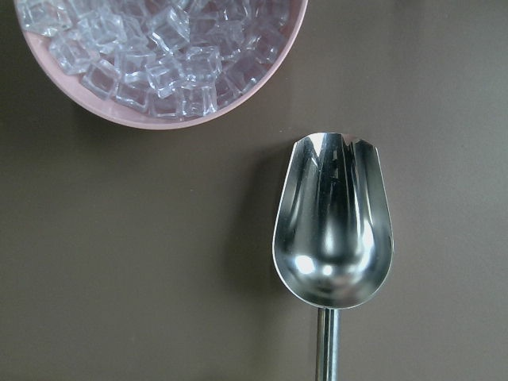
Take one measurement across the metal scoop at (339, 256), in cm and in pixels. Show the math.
Real span ≈ 9.8 cm
Endpoints: (273, 256), (391, 256)
Span in pixels = 391 - 273 = 118 px
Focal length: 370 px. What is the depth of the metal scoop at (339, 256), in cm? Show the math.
Distance from the camera = focal length · real span / span in pixels = 370 · 9.8 / 118 = 30.7 cm
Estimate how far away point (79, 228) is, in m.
0.361
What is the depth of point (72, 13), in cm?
26.1
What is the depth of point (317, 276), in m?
0.320
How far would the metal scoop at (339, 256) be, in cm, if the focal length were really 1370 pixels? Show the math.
Distance from the camera = focal length · real span / span in pixels = 1370 · 9.8 / 118 = 113.8 cm
